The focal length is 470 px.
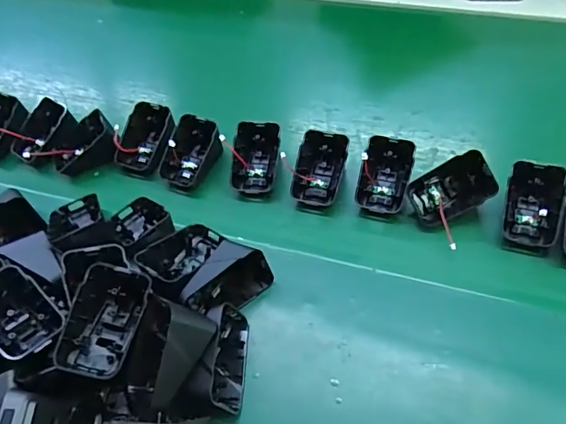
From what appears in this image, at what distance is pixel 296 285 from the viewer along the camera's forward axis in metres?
0.377

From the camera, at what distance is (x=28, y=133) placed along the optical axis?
1.693 feet

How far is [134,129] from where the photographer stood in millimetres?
484

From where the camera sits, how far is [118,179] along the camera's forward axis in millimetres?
490

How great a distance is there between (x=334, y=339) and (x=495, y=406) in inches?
4.60

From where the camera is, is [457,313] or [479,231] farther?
[479,231]

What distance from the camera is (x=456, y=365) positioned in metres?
0.323

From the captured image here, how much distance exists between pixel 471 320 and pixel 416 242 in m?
0.082

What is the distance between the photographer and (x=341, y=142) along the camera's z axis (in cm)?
42.9

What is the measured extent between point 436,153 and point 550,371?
220 mm

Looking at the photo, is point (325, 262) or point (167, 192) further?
point (167, 192)

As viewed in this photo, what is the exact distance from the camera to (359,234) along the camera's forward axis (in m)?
0.414

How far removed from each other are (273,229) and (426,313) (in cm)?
15.4

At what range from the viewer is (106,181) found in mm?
492

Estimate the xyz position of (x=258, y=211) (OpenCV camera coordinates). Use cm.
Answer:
(-2.2, 0.0, 44.3)

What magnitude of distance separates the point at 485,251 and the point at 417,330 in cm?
10.1

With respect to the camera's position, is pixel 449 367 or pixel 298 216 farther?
pixel 298 216

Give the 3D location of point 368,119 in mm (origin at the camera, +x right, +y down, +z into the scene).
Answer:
(90, -97, 491)

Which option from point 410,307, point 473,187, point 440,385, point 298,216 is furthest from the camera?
point 298,216

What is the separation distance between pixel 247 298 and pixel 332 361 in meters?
0.085

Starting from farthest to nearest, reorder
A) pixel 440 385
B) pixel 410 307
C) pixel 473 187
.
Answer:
pixel 473 187 > pixel 410 307 > pixel 440 385

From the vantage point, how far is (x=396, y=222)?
0.412 meters

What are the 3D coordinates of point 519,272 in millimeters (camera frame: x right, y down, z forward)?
(193, 50, 373)
